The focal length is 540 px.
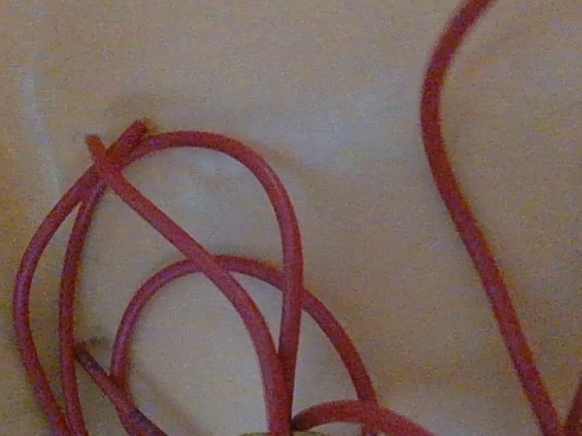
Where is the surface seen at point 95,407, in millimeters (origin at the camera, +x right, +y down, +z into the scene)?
(-47, 46, 126)

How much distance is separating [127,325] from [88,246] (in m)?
0.021

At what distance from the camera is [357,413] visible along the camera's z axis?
0.093 metres

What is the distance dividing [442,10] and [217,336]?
0.259 feet

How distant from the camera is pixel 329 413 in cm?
9.4

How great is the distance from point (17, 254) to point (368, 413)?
85mm

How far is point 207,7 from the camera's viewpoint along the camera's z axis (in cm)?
11.2

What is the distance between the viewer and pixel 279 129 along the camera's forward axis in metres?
0.109

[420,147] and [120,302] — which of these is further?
[120,302]

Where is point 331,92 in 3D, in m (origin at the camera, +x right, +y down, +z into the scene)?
(0.008, -0.024, 0.105)

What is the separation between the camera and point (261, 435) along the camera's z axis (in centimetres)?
8.5

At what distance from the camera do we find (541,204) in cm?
9.3

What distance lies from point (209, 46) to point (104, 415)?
88mm

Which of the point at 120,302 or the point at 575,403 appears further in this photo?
the point at 120,302

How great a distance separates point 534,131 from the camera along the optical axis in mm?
92

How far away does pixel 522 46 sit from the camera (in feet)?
0.300

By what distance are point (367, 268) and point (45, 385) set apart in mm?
76

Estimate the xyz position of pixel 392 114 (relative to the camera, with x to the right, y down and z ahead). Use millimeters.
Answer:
(18, -19, 101)

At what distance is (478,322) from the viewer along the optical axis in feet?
0.324
